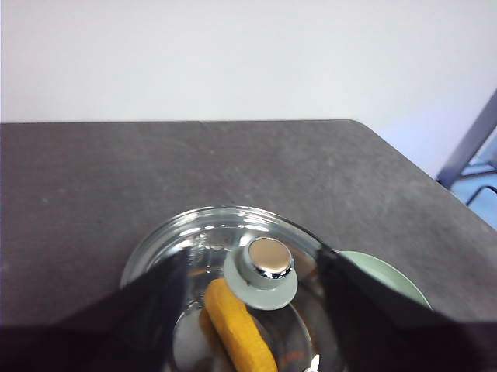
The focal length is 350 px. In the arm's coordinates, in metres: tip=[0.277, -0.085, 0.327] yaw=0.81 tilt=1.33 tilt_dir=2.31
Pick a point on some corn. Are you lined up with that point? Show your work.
Corn: at (237, 330)
Where the gripper would land, going straight down: below the image
Offset right in the image ≈ 0.034 m
Offset up in the image ≈ 0.098 m
Image right, in the arm's axes = (cos(yaw), sin(yaw)) = (cos(0.81), sin(0.81)) = (0.689, 0.724)
Image up, in the arm's axes = (-sin(yaw), cos(yaw)) = (-0.724, 0.689)
Move = offset right * image right + offset up * image up = 0.034 * (0.689, 0.724) + 0.098 * (-0.724, 0.689) = (-0.048, 0.092) m
Target = tip + move = (0.277, -0.085) + (-0.048, 0.092) = (0.229, 0.007) m
Length of the move = sqrt((-0.048)^2 + 0.092^2) = 0.104 m
Lined up (within 0.02 m)? 0.104 >= 0.02, so no
